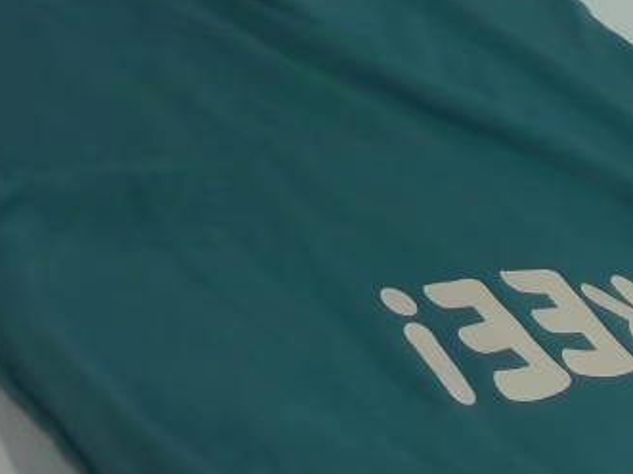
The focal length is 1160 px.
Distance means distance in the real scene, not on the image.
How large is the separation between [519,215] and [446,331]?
9.9 cm

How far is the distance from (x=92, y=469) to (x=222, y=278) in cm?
9.2

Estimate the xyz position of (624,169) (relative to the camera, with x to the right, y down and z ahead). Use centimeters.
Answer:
(13.9, -3.1, 52.4)

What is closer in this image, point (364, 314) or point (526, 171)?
point (364, 314)

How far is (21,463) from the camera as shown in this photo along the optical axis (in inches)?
10.66

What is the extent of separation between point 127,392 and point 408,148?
20.3 cm

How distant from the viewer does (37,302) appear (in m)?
0.305

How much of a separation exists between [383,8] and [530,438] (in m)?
0.277

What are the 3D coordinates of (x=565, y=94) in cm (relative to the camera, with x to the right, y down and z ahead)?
(12.2, -7.0, 57.0)

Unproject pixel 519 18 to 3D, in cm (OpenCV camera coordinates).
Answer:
(11.0, -11.9, 63.1)

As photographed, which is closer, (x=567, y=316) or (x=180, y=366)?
(x=180, y=366)

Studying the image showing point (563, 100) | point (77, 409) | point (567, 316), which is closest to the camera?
point (77, 409)

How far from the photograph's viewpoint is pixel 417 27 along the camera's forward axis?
1.845ft

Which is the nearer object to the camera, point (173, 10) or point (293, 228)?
point (293, 228)

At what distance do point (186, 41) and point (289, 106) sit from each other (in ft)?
0.157

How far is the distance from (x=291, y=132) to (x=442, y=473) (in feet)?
0.527

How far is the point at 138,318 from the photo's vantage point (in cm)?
31.8

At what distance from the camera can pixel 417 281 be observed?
39.1 cm

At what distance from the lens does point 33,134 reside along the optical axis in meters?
0.365

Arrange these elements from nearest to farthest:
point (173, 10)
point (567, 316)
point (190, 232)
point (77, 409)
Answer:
point (77, 409), point (190, 232), point (567, 316), point (173, 10)

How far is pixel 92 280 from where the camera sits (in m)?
0.323

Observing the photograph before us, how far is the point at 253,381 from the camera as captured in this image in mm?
316

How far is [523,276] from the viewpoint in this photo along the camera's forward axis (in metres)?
0.423
